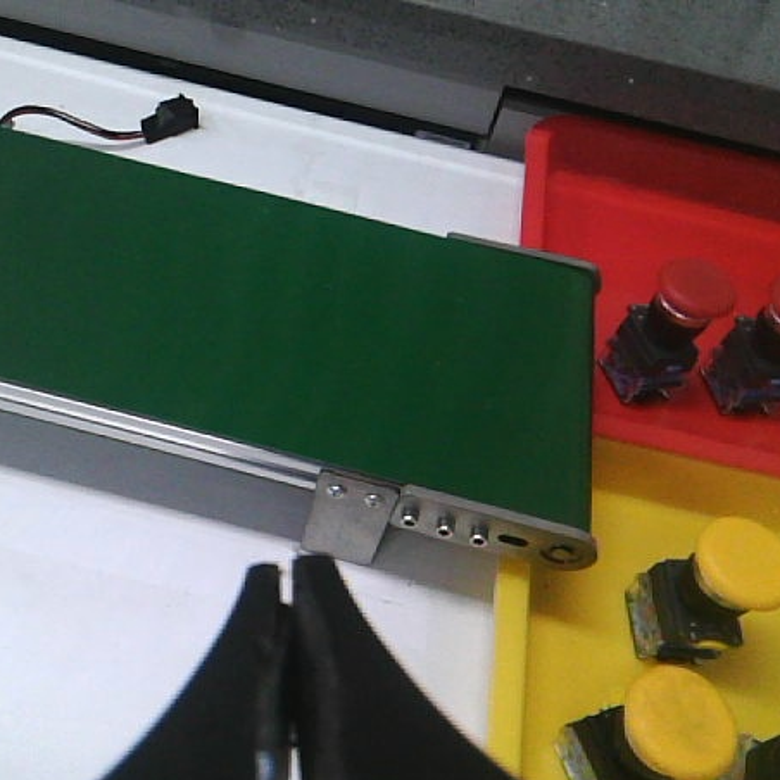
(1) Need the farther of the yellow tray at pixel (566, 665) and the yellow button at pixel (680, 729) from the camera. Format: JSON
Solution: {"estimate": "yellow tray"}
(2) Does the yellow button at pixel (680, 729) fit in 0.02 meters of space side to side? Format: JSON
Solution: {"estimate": false}
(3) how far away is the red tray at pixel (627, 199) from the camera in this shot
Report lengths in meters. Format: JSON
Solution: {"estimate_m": 0.563}
